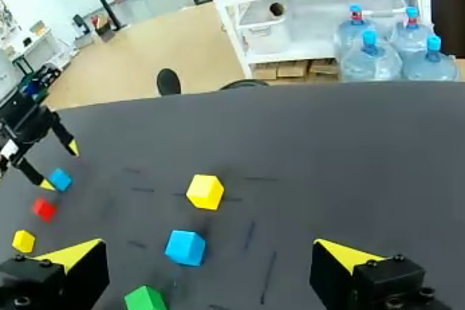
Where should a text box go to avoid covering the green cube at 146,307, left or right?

right

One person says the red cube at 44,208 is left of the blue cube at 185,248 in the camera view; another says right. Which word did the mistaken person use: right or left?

right

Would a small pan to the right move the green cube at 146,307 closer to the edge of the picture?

yes

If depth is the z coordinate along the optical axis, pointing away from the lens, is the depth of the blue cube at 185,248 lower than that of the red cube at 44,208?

yes

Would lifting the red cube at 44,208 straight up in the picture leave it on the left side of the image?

yes

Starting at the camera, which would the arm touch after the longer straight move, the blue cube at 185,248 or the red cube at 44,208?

the red cube

